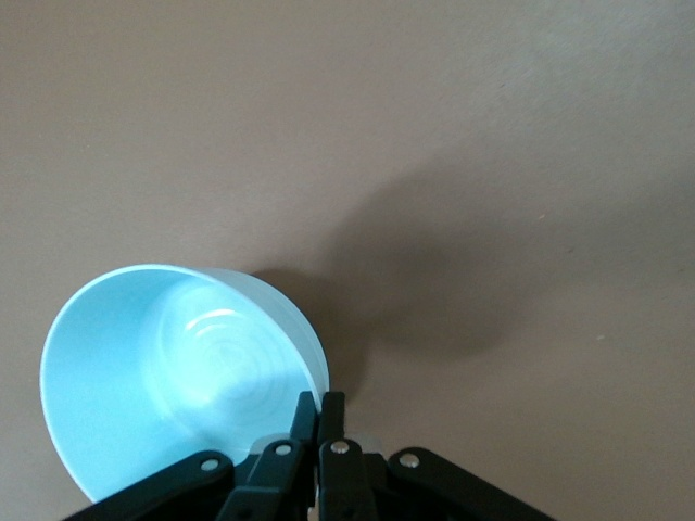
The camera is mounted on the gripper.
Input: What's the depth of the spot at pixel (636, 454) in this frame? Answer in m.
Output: 0.258 meters.
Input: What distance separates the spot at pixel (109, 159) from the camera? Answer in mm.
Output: 306 millimeters.
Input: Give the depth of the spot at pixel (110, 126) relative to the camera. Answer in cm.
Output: 30.0 centimeters.
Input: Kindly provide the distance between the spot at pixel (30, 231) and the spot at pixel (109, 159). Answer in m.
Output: 0.105 meters.
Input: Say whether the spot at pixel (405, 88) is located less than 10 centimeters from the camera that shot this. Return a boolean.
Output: False
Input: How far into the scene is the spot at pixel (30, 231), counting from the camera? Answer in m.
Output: 0.341 meters.
